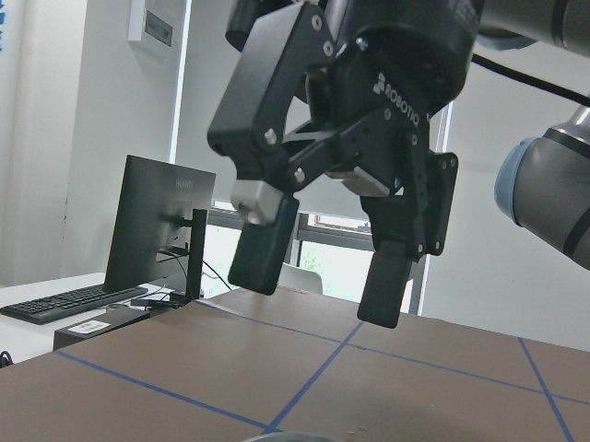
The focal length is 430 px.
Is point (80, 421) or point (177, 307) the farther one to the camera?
point (177, 307)

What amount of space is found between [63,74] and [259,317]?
5.903 ft

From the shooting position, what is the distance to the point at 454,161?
27.4cm

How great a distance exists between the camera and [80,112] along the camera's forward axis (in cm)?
215.8

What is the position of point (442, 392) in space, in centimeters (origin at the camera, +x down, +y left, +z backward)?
(29.9, -25.9, -75.0)

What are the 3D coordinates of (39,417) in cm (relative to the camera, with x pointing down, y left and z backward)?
(24.0, 31.5, -52.3)

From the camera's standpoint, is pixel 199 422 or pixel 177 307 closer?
pixel 199 422

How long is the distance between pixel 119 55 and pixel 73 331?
1933mm

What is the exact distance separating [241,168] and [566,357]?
116.8cm

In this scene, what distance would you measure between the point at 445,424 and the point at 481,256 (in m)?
1.795

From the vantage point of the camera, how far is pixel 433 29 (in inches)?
8.03

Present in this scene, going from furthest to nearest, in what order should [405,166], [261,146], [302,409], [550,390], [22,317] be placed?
[22,317], [550,390], [302,409], [405,166], [261,146]

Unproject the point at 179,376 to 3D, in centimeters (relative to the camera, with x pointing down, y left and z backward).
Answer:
(24.4, 18.4, -68.0)

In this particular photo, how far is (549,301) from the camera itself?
7.055 feet

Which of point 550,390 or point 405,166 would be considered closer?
point 405,166

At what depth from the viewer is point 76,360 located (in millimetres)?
688

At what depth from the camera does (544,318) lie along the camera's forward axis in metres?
2.158

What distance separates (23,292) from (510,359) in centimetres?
134.7

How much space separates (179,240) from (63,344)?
0.456 m

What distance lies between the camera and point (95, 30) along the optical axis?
2.177 meters

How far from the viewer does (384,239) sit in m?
0.277

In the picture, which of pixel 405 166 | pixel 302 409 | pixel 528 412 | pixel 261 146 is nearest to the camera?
pixel 261 146

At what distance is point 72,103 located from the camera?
83.23 inches
